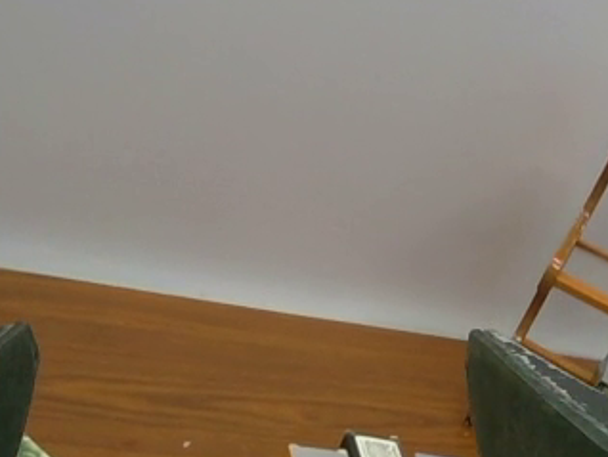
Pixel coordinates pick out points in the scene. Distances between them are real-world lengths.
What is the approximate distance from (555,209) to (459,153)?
146mm

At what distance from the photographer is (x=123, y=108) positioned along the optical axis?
2.248ft

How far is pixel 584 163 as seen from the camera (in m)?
0.817

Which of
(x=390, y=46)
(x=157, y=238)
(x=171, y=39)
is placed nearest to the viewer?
(x=171, y=39)

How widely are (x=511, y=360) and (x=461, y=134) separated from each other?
2.195ft

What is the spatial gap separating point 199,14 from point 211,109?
9.0cm

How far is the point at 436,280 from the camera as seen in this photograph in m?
0.854

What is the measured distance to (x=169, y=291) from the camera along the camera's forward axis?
2.585 ft

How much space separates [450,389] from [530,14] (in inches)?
14.90

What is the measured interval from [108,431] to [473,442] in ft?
1.100

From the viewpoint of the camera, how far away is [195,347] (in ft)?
2.258

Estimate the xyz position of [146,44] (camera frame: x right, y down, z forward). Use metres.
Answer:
(-0.141, -0.164, 0.662)

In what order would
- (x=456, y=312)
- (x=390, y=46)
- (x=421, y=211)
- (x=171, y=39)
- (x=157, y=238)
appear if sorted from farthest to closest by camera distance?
(x=456, y=312), (x=421, y=211), (x=157, y=238), (x=390, y=46), (x=171, y=39)

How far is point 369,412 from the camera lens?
2.246 feet

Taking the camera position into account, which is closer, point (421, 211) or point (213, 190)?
point (213, 190)

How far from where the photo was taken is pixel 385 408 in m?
0.699

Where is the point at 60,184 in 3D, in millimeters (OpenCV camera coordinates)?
(-234, -42, 709)

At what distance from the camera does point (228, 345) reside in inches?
27.84

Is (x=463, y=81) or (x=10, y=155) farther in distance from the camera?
(x=463, y=81)

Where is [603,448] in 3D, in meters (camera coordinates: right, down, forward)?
(0.035, 0.026, 0.087)

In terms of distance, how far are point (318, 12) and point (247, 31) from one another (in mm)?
67

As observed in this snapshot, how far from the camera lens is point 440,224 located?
81.9 cm
